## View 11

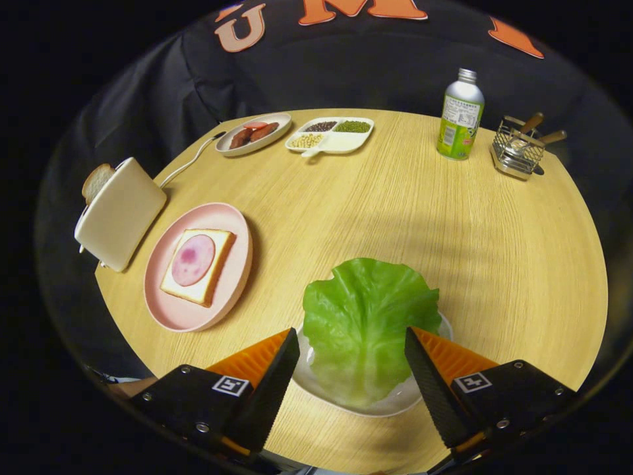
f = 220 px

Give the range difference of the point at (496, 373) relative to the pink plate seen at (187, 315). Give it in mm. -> -177
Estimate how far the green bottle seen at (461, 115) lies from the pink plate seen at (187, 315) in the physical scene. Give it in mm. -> 485
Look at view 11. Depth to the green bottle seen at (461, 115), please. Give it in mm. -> 210
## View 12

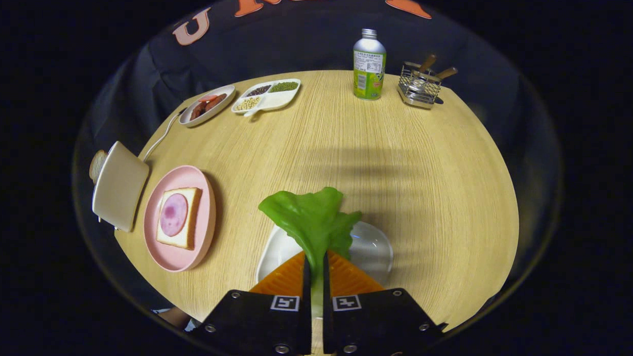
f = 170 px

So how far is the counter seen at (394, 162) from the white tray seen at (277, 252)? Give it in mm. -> 210
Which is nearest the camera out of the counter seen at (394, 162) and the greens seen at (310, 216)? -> greens
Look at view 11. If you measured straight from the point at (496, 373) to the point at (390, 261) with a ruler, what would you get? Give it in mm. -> 180
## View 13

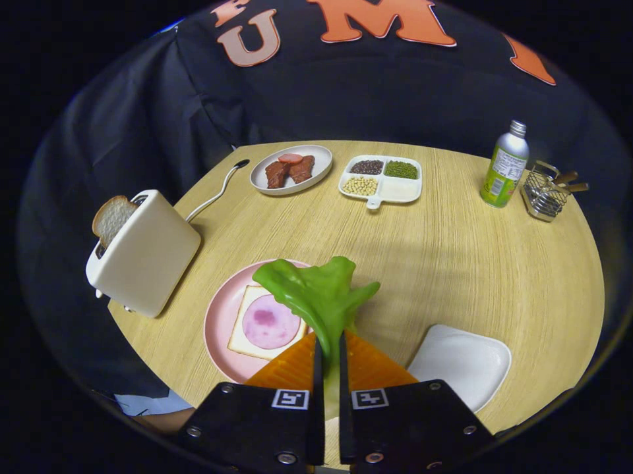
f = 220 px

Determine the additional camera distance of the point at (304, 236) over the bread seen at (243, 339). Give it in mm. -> 137
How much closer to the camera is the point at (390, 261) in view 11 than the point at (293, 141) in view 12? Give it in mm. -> 48
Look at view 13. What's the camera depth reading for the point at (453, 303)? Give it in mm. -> 229
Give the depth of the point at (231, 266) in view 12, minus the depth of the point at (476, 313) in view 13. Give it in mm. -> -35
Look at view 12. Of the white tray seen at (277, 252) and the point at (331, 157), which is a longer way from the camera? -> point at (331, 157)
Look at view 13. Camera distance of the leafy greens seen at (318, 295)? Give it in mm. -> 155
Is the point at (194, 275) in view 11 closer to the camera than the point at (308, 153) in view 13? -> yep
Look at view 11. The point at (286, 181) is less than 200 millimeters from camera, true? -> nope
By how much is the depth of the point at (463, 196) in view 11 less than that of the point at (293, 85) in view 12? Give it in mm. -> 119
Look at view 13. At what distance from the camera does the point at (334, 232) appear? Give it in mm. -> 358
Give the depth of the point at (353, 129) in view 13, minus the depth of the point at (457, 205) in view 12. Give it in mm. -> 458
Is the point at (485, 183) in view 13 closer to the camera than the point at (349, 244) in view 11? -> nope
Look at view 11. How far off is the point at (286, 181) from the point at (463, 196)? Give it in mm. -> 276
